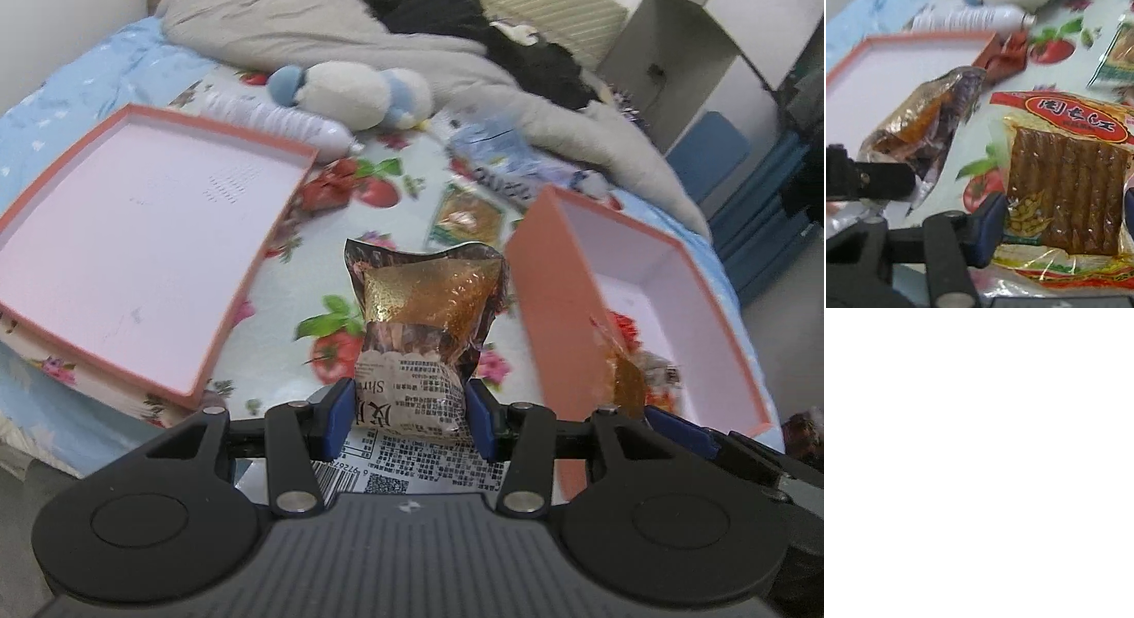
- How far apart are the tofu packet at [1069, 169] and the spot at pixel [1037, 306] in real space, point to point, in meters? Leave out the unit.
= 0.090
- How far apart are the spot at pixel [1025, 258] and the spot at pixel [1118, 34] in real space, point to point, in meters? Leave out the unit.
= 0.443
- How far apart are the spot at pixel [1094, 262] and the spot at pixel [838, 176] in real space, point to point, in meters? Leave out the unit.
= 0.106
- How far apart are the spot at pixel [945, 188] and the spot at pixel [910, 81] in real space, point to point, in meters? Leave out the unit.
= 0.248
